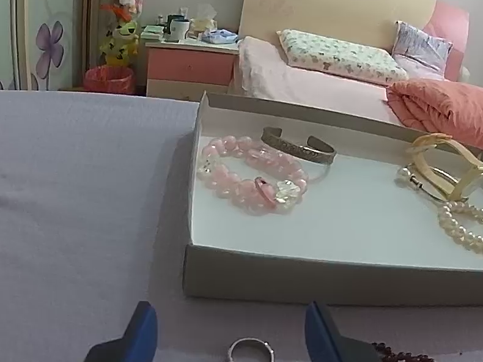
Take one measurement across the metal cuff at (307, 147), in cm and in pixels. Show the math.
True size ≈ 6.4 cm
Endpoints: (261, 136), (336, 154)
Apparent size = sqrt((336 - 261)^2 + (154 - 136)^2) = 77 px
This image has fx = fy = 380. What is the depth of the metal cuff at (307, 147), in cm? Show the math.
Distance = focal length * true size / apparent size = 380 * 6.4 / 77 = 31.6 cm
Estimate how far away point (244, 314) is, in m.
0.186
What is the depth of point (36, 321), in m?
0.160
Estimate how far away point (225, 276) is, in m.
0.178
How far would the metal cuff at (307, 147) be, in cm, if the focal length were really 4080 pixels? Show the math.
Distance = focal length * true size / apparent size = 4080 * 6.4 / 77 = 339.1 cm
